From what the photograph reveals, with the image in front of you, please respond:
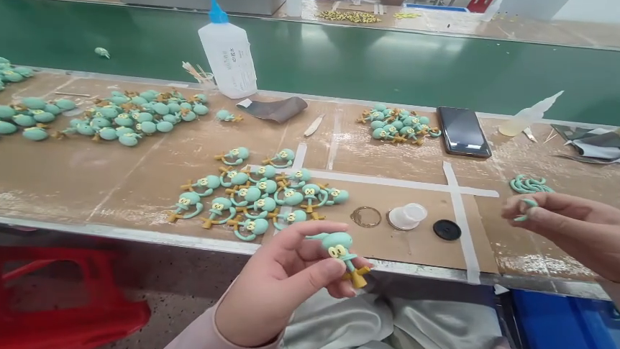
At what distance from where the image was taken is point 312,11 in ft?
2.907

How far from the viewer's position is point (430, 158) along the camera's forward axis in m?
0.395

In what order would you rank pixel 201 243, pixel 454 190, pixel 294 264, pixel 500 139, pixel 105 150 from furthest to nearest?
pixel 500 139 > pixel 105 150 > pixel 454 190 > pixel 201 243 > pixel 294 264

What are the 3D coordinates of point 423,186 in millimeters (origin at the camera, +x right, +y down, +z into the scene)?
(177, 23, 350)

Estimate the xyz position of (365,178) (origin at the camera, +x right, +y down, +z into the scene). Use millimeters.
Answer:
(87, 8, 353)

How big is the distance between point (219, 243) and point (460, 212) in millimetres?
335

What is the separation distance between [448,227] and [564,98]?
2.042 metres

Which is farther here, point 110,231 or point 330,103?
point 330,103

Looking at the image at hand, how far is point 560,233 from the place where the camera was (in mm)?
209

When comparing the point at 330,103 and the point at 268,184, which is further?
the point at 330,103

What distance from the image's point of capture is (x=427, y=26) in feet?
2.786

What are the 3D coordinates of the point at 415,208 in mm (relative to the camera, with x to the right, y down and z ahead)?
(131, 55, 279)

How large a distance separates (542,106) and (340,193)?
411mm

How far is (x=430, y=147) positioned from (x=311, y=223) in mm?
337

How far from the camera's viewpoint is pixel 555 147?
1.380 ft

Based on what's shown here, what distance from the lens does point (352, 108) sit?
1.573 ft

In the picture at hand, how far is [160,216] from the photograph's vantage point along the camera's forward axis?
0.313m

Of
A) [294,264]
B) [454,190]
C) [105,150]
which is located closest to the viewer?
[294,264]

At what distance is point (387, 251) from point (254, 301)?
18.5 centimetres

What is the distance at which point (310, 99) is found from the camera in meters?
0.503

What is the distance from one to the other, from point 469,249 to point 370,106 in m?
0.372

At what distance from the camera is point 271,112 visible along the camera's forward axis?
44.5 centimetres
